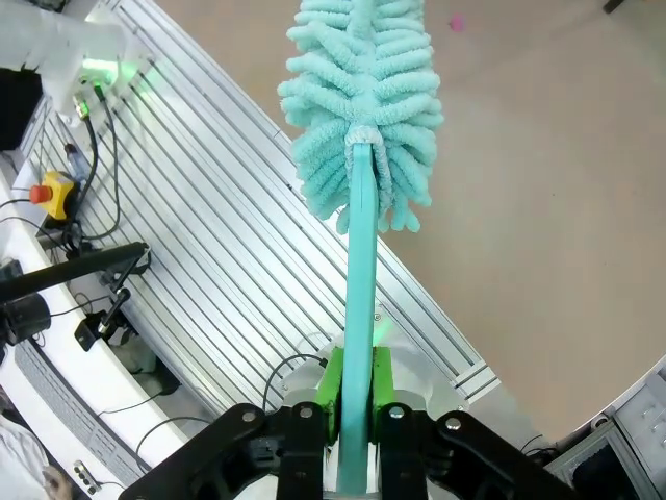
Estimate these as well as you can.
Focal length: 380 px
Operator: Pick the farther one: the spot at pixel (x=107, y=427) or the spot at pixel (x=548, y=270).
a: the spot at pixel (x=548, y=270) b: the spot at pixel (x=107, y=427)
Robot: b: the spot at pixel (x=107, y=427)
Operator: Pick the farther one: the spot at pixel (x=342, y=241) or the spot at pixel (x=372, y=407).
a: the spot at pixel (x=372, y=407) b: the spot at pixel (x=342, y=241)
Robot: b: the spot at pixel (x=342, y=241)
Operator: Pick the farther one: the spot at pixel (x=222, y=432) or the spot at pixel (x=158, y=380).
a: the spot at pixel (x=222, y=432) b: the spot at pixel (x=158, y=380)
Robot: b: the spot at pixel (x=158, y=380)
